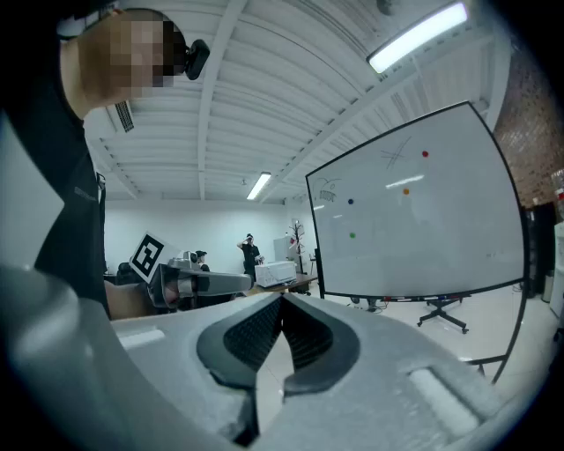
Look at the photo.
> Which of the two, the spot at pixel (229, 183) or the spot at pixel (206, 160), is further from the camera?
The spot at pixel (229, 183)
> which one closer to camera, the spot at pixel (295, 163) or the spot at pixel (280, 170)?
The spot at pixel (295, 163)
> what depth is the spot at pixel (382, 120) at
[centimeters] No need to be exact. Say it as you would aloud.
One hundred fifty-two centimetres
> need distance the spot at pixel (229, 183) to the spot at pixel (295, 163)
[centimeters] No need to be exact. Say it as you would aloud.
One hundred seventy-one centimetres
